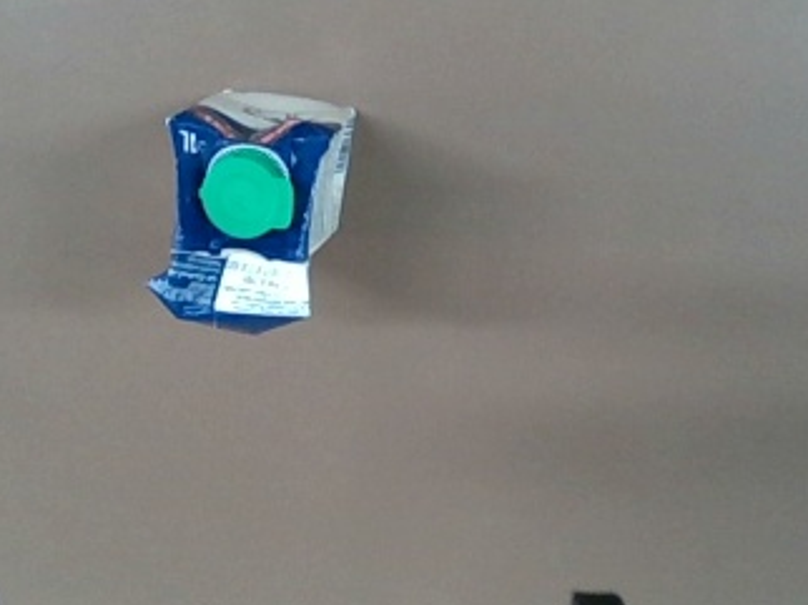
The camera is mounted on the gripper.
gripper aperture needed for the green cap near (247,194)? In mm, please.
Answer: 34 mm.
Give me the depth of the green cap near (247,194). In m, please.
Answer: 0.357 m.
